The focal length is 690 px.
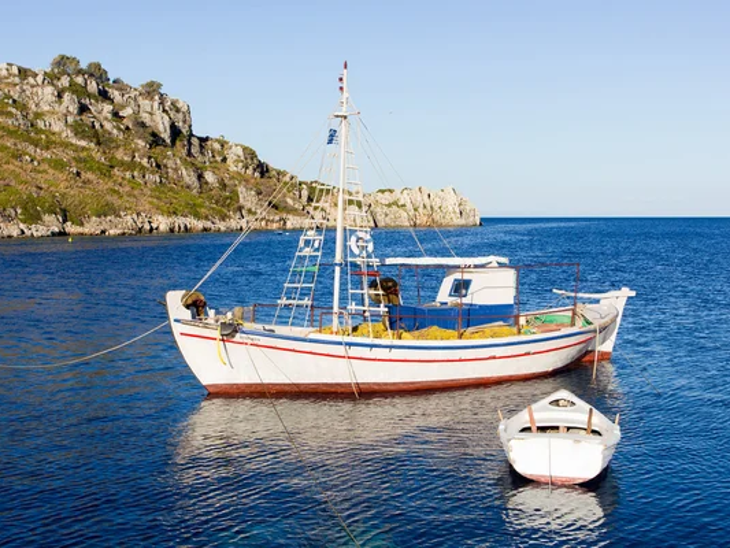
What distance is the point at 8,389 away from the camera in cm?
3278

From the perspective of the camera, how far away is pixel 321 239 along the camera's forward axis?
32.8m

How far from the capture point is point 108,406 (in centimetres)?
3074

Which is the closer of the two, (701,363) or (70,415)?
(70,415)

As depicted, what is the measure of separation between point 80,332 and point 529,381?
99.1 feet

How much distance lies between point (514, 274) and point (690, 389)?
10.8m

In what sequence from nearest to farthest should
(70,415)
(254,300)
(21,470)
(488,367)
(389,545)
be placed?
(389,545), (21,470), (70,415), (488,367), (254,300)

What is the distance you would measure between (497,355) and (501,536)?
16.0 meters

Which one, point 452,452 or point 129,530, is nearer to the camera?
point 129,530

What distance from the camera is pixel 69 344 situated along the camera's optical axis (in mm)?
42977

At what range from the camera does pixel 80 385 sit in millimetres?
33979

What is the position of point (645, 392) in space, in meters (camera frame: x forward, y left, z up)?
(33.99, -13.76, -5.81)

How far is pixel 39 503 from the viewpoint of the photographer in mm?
20543

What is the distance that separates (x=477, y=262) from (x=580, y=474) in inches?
669

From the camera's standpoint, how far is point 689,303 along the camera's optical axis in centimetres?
6087

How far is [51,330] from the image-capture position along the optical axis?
4721 centimetres

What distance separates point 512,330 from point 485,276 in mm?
3937

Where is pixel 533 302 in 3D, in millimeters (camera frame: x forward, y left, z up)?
(60320, -14686, -2456)

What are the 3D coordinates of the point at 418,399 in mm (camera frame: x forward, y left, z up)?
(32603, -2522, -5926)

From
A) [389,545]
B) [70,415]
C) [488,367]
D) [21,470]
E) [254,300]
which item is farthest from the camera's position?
[254,300]

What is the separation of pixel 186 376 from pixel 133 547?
1861cm

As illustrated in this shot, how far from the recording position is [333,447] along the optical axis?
25984 millimetres

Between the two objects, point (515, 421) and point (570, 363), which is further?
point (570, 363)
